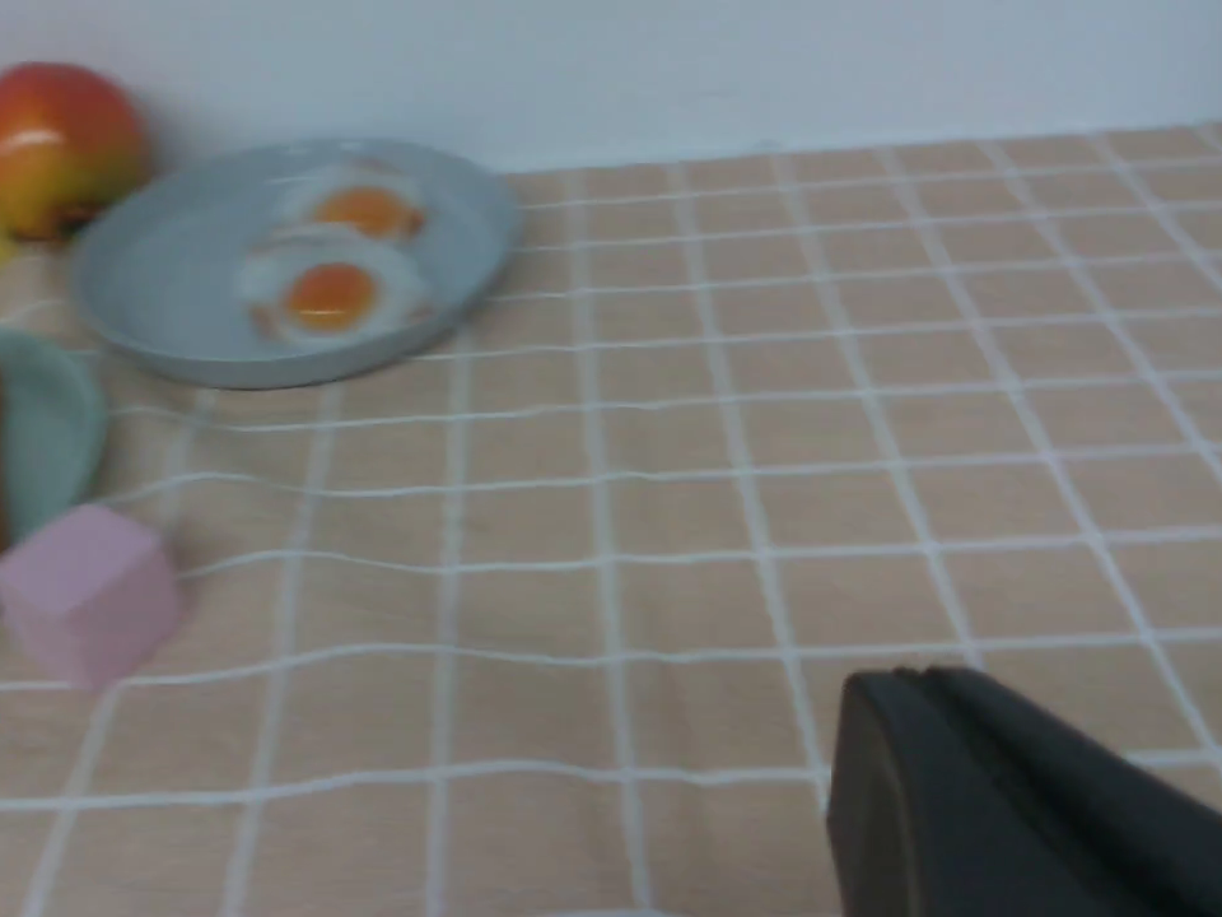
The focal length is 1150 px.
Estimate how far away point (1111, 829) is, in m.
0.086
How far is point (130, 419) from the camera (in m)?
0.420
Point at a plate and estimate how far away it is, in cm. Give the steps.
Location: (159, 250)
Edge pixels: (72, 291), (516, 240)
Apparent size = √((516 − 72)² + (291 − 240)²) = 447 px
Actual size ≈ 18.4 cm
Distance = focal length × actual size ÷ apparent size = 1150 × 18.4 ÷ 447 = 47.3 cm
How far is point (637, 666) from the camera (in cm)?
32.0
